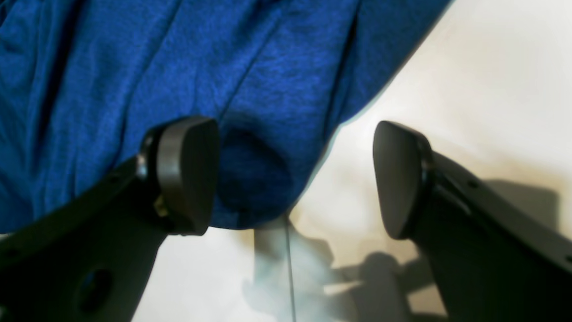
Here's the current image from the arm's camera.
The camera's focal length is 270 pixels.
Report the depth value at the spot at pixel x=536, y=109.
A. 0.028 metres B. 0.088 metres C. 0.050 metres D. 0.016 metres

B

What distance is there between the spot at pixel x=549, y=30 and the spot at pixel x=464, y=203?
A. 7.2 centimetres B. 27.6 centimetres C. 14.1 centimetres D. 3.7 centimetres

A

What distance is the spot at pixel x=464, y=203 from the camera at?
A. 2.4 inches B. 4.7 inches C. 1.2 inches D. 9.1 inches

A

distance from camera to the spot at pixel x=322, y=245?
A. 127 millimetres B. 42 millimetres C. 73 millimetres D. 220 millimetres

A

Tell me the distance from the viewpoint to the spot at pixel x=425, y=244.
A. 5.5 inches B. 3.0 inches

B

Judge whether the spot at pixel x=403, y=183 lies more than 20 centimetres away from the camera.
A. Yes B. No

B

